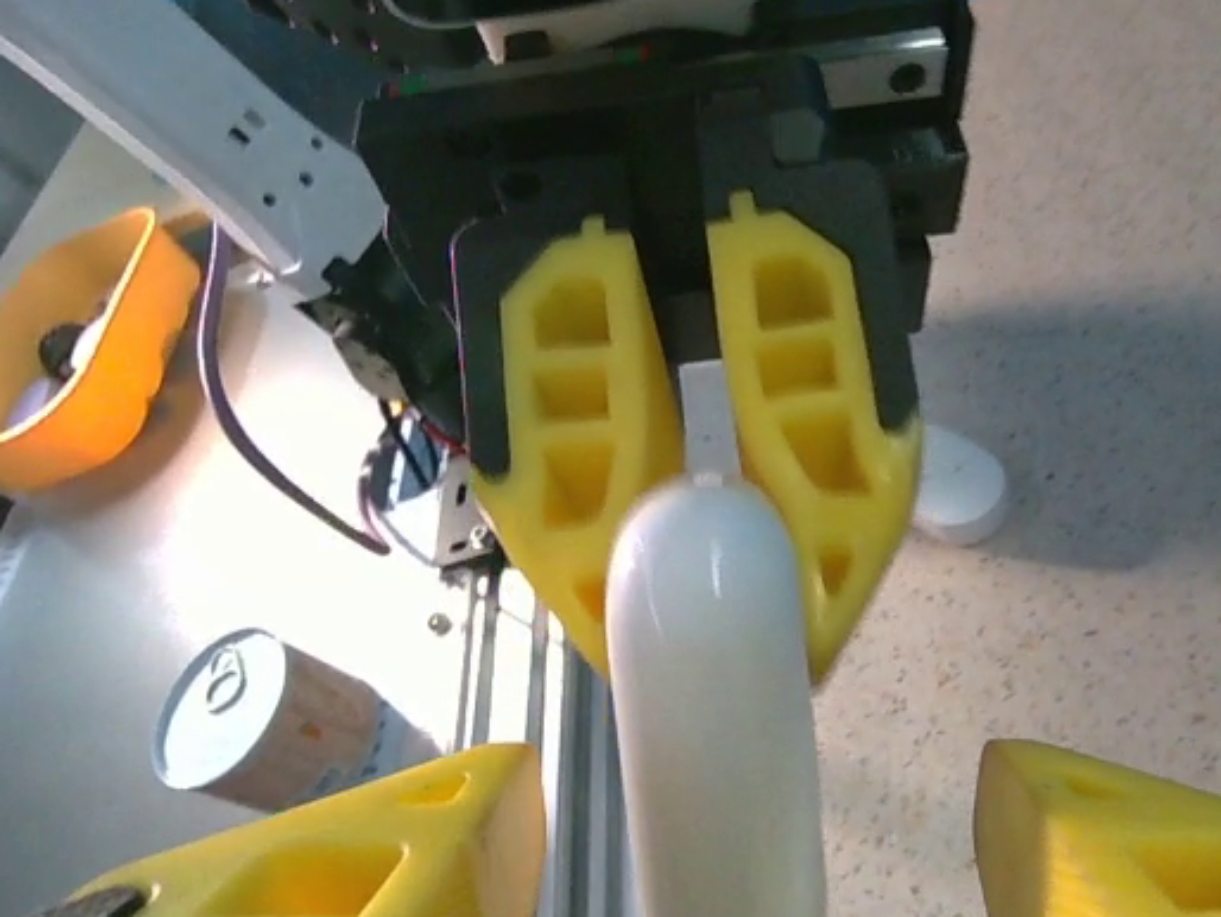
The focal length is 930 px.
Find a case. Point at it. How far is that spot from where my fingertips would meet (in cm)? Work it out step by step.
Where the fingertips would meet: pixel (758, 789), depth ≈ 9.3 cm
Case: pixel (713, 721), depth ≈ 9.6 cm
Ahead = object depth - fingertip depth = 9.6 - 9.3 = 0.3 cm
Right of the fingertips ≈ -0.5 cm
Down from the fingertips ≈ -0.6 cm
Total distance = √(ahead² + right² + down²) = √(0.3² + (-0.5)² + (-0.6)²) = 0.8 cm
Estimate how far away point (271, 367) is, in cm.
69.8
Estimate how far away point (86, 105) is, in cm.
35.6
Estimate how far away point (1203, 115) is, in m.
0.484
